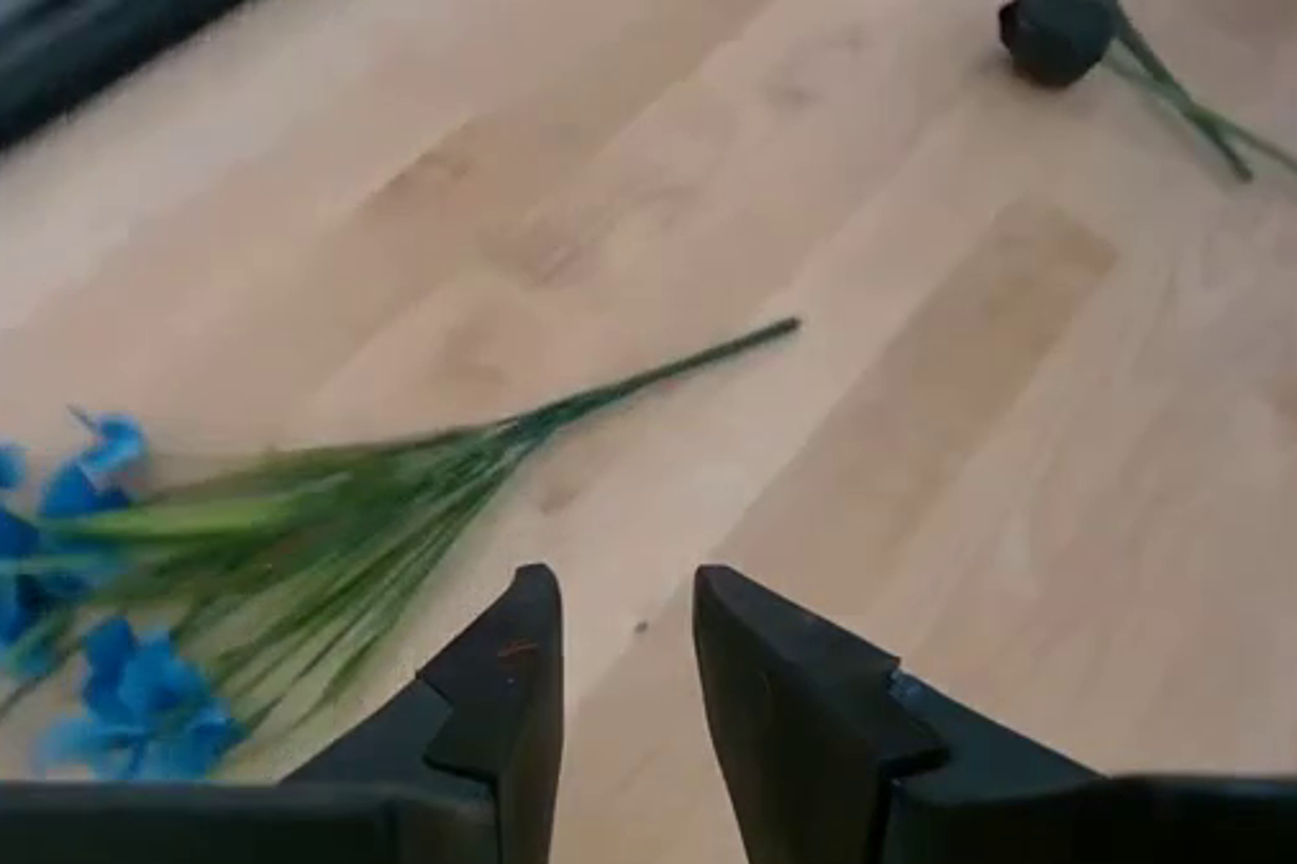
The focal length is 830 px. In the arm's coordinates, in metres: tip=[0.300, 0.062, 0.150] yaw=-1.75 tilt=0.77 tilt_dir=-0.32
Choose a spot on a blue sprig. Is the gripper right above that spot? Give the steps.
Blue sprig: pixel (106, 590)
Where the gripper would land: (511, 742)
Error right in the picture ~ -0.130 m
Error up in the picture ~ 0.045 m
Picture right, in the arm's axes = (cos(yaw), sin(yaw)) = (cos(-1.75), sin(-1.75)) = (-0.178, -0.984)
Picture up, in the arm's axes = (-sin(yaw), cos(yaw)) = (0.984, -0.178)
Move = error right * picture right + error up * picture up = -0.130 * (-0.178, -0.984) + 0.045 * (0.984, -0.178) = (0.067, 0.120) m
Goal = tip + move = (0.300, 0.062) + (0.067, 0.120) = (0.367, 0.182) m
Distance to move = sqrt(0.067**2 + 0.120**2) = 0.137 m
Lined up (within 0.02 m)? 0.137 >= 0.02, so no
